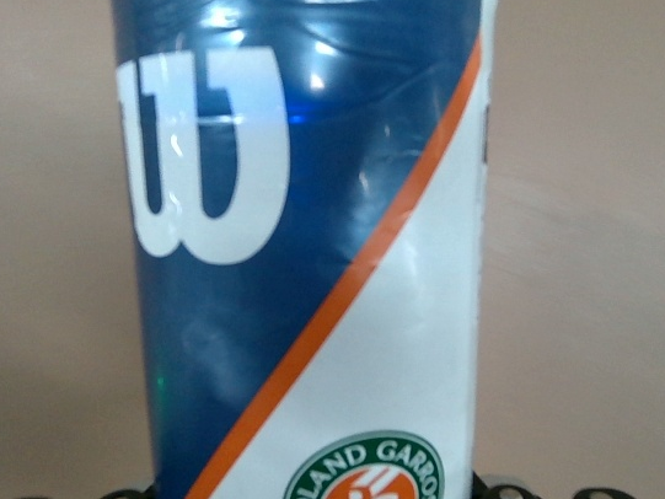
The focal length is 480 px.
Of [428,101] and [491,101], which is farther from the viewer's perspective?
[491,101]

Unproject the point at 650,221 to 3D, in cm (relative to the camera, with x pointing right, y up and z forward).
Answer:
(22.6, 2.0, 32.4)

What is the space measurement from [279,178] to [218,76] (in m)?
0.019

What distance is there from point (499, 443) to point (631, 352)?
0.118 m

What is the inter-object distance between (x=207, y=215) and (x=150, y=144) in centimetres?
1.7

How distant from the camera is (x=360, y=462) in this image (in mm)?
85

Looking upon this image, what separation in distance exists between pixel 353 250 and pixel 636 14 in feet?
1.133

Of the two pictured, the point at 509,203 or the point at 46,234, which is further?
the point at 46,234

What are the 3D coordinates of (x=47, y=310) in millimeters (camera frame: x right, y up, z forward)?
(-216, -46, 368)

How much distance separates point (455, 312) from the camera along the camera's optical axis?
93mm

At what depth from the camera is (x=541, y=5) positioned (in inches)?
12.50

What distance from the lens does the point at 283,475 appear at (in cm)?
8.4

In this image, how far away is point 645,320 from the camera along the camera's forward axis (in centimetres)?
33.1

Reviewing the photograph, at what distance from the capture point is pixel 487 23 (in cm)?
26.8

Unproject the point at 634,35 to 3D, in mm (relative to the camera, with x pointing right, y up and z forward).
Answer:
(205, 145, 314)

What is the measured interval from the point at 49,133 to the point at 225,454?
34.7cm

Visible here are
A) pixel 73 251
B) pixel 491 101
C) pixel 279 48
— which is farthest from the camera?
pixel 73 251

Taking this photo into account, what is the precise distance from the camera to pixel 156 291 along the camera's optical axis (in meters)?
0.090

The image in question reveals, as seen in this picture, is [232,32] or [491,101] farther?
[491,101]

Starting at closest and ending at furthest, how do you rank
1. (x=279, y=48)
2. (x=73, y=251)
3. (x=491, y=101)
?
(x=279, y=48) < (x=491, y=101) < (x=73, y=251)

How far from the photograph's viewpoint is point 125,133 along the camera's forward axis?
9.0cm

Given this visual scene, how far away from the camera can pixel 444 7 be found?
0.081 meters

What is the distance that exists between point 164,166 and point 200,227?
1.3cm
